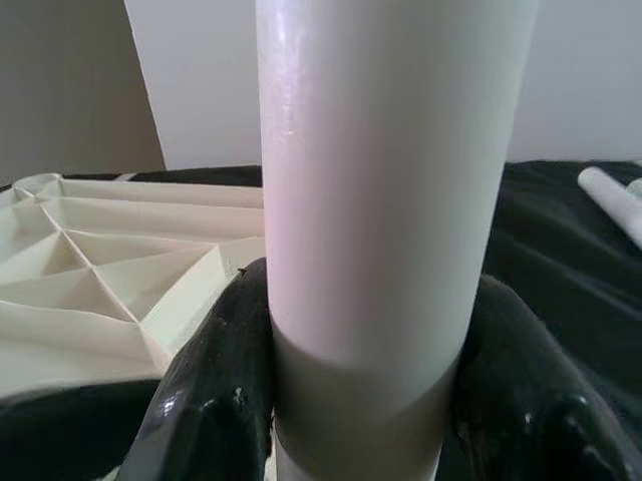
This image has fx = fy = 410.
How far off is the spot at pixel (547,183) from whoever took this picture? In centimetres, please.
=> Somewhere near 43.6 centimetres.
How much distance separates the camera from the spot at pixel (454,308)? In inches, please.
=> Somewhere near 2.4 inches.
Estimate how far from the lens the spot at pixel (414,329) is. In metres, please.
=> About 0.058 metres from the camera.
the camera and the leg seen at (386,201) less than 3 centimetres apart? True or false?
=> false
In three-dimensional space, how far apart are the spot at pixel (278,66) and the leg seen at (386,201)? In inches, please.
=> It comes to 1.0 inches.
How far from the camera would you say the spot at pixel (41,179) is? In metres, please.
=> The depth is 0.442 metres.
